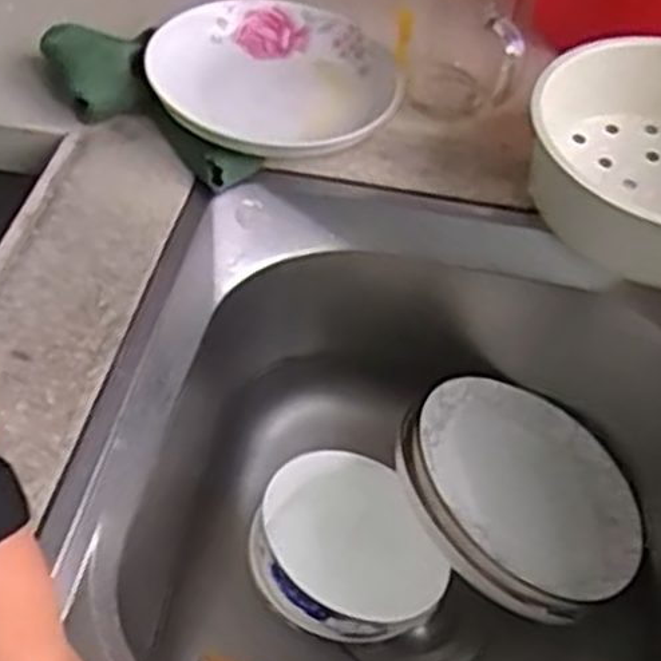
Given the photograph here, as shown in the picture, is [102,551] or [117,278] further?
[117,278]

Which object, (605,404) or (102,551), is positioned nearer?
(102,551)

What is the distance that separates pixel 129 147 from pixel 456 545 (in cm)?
34.4

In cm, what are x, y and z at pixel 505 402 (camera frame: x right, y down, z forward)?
(12.7, 5.2, 71.6)

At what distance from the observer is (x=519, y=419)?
71.3 cm

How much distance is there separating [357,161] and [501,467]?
0.235 m

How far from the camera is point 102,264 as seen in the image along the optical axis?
598 millimetres

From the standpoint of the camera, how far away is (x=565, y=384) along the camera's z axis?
2.320 feet

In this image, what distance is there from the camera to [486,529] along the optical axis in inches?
25.91

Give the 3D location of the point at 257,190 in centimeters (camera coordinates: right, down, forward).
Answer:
(-4.8, -9.3, 65.8)

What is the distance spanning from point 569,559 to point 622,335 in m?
0.154

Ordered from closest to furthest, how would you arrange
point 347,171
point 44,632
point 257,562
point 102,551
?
1. point 44,632
2. point 102,551
3. point 257,562
4. point 347,171

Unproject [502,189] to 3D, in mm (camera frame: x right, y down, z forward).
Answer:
(116, -95, 661)

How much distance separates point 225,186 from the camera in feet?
2.096

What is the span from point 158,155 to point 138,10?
0.430 m

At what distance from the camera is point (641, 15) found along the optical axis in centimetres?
71.0

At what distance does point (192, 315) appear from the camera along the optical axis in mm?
598

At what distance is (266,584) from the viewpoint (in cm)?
60.1

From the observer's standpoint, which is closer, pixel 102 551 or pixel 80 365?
pixel 102 551

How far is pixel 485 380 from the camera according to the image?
71.2cm

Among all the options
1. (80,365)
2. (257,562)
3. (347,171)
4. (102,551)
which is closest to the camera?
(102,551)

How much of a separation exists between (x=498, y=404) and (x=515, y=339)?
53 millimetres

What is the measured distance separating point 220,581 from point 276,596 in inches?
2.15
